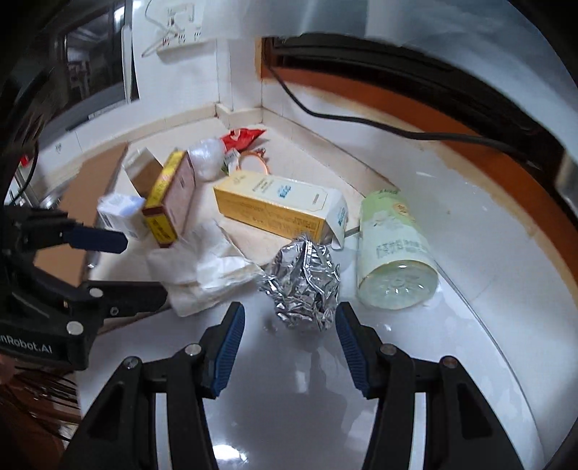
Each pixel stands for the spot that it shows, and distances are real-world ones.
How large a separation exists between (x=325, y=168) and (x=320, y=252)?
0.690 feet

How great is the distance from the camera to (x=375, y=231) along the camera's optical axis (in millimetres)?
164

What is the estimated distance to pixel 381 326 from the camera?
167mm

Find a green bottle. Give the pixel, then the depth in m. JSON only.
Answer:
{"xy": [392, 253], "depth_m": 0.140}

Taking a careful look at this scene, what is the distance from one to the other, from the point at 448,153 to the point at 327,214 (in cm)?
13.4

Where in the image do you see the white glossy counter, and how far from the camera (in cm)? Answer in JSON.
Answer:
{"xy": [289, 416], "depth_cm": 12.0}

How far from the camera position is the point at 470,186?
0.14 meters

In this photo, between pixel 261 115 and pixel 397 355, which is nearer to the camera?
pixel 397 355

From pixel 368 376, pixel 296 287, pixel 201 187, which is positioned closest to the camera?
pixel 368 376

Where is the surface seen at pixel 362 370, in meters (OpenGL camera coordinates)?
(0.027, -0.045, -0.070)

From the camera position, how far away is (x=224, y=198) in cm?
21.2

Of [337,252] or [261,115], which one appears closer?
[337,252]

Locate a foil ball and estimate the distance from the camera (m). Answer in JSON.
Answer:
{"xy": [303, 286], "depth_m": 0.144}

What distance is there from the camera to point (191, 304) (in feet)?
0.51

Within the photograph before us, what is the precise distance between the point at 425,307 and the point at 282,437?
0.17 metres

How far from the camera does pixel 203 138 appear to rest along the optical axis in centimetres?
40.9

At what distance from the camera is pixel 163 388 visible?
0.06 metres

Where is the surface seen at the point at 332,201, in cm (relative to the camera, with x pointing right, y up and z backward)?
(4.0, 4.5, -20.4)

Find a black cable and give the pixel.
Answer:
(361, 123)

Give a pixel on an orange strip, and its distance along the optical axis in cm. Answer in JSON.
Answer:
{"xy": [452, 145], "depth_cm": 14.4}

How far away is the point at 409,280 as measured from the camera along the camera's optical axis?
147mm

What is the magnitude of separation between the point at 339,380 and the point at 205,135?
0.50 m
